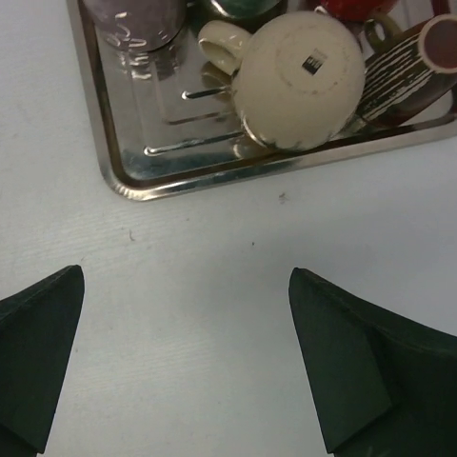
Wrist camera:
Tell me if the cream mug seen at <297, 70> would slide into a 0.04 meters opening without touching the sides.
Nope

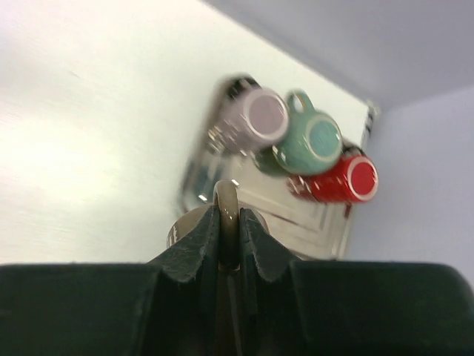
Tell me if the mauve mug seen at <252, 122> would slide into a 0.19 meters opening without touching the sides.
Yep

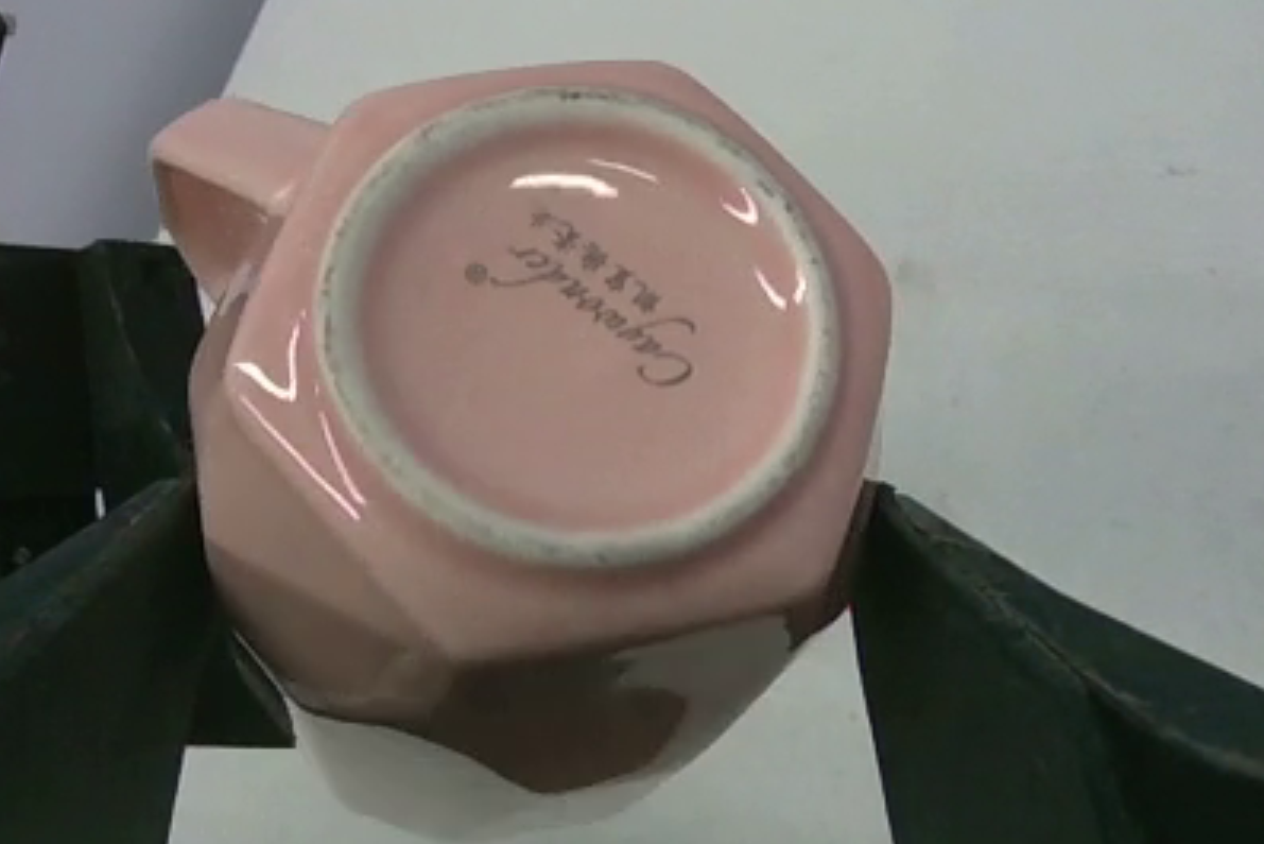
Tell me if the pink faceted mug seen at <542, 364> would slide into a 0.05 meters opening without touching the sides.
Nope

